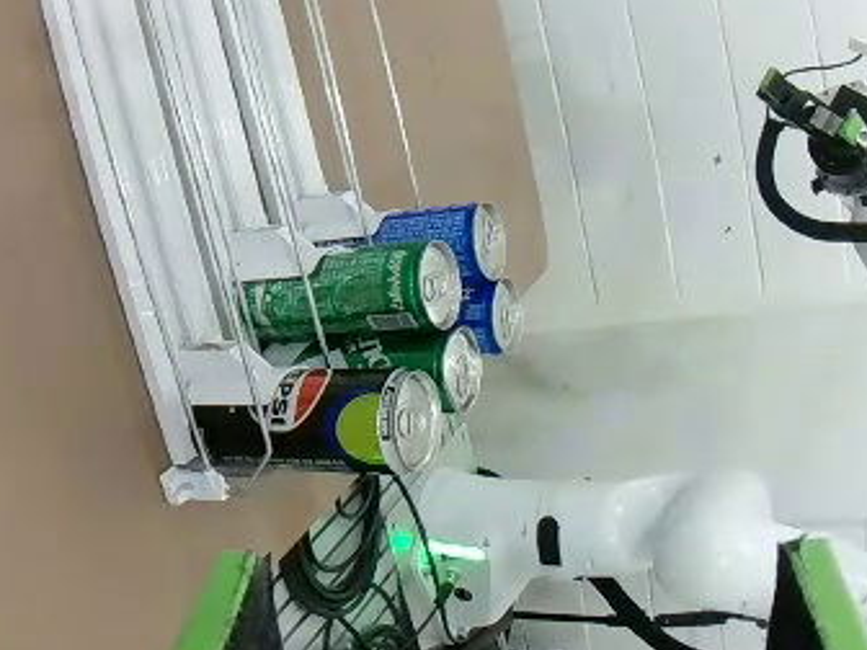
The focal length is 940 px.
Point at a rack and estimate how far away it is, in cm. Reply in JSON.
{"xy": [176, 68], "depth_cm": 53.9}
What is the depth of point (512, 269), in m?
1.008
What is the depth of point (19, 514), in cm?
42.6
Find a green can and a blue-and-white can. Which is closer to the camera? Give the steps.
Green can: pixel (401, 287), depth ~ 50.8 cm
Blue-and-white can: pixel (470, 225), depth ~ 57.5 cm
Depths: 50.8 < 57.5
Closer: green can
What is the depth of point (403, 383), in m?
0.473
